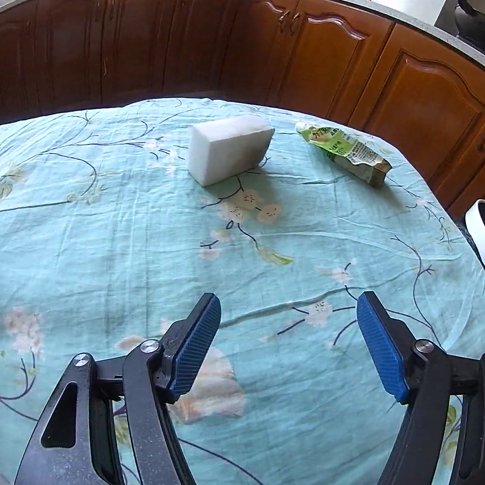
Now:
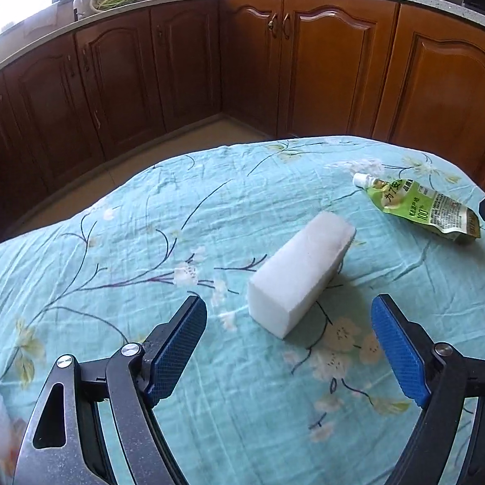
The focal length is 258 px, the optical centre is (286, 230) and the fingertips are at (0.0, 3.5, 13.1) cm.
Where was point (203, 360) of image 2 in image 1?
[143, 189]
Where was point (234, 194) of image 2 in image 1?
[203, 114]
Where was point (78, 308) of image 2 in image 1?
[67, 154]
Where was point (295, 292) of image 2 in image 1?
[217, 135]
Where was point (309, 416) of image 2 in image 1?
[204, 238]
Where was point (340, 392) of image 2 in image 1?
[233, 231]
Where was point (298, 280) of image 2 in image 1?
[221, 133]
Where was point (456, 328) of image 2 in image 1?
[350, 231]
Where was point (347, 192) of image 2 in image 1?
[287, 132]
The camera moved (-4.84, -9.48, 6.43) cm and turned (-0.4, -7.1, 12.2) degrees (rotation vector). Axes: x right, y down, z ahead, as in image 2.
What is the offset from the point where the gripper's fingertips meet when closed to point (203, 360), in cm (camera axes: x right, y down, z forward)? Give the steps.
Match in image 1: (143, 189)
Lens distortion: too large to triangulate
Depth: about 14.2 cm
Right of the camera: about -5.3 cm
Down from the camera: about 8.2 cm
Offset = (right, down, depth) - fingertips = (-5.3, 8.2, 14.2) - (0.0, 3.5, 13.1) = (-5.3, 4.7, 1.1) cm
Between the fingers? no
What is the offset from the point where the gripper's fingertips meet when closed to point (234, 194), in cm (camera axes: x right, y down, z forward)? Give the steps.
Match in image 1: (203, 114)
Lens distortion: too large to triangulate
Depth: about 24.2 cm
Right of the camera = (x - centre x) * depth / focal length = (234 - 286) * 24.2 / 258 = -4.9 cm
Down from the camera = (y - centre y) * depth / focal length = (194 - 230) * 24.2 / 258 = -3.4 cm
Offset = (right, down, depth) - fingertips = (-4.9, -3.4, 24.2) - (0.0, 3.5, 13.1) = (-4.9, -6.9, 11.1) cm
Between the fingers? no
